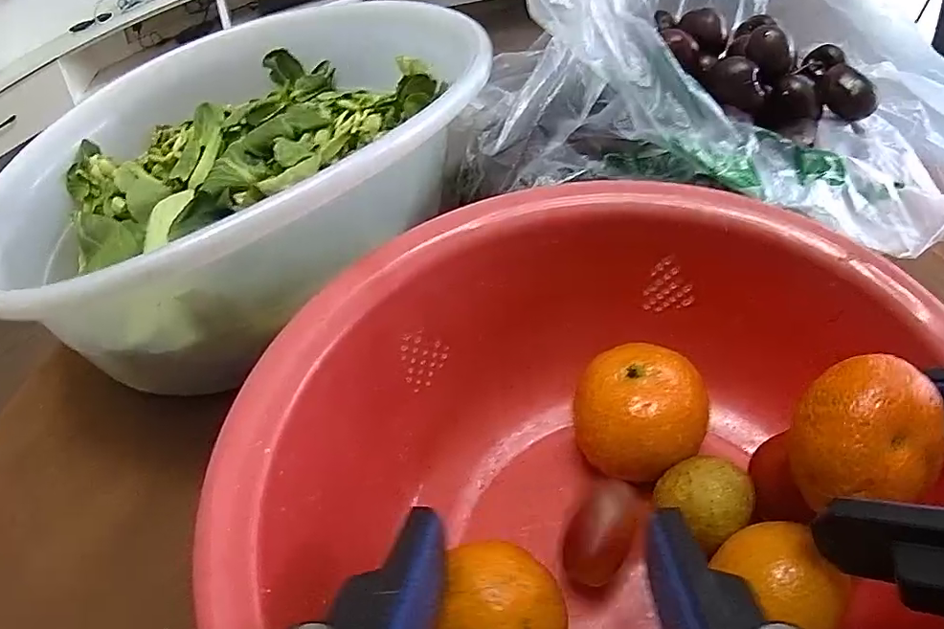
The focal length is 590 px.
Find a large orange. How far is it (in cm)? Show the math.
Position in the image: (639, 403)
Opposite edges: (640, 343), (640, 482)
Apparent size = 482 − 343 = 139 px
Actual size ≈ 3.8 cm
Distance = focal length × actual size ÷ apparent size = 590 × 3.8 ÷ 139 = 16.1 cm
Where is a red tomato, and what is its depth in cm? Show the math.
Position in the image: (601, 532)
Opposite edges: (580, 583), (621, 482)
Apparent size = √((621 − 580)² + (583 − 482)²) = 109 px
Actual size ≈ 2.8 cm
Distance = focal length × actual size ÷ apparent size = 590 × 2.8 ÷ 109 = 15.2 cm
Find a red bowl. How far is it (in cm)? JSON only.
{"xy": [426, 377], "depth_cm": 16.4}
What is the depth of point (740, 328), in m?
0.178
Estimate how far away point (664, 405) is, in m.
0.154
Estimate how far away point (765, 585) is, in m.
0.119
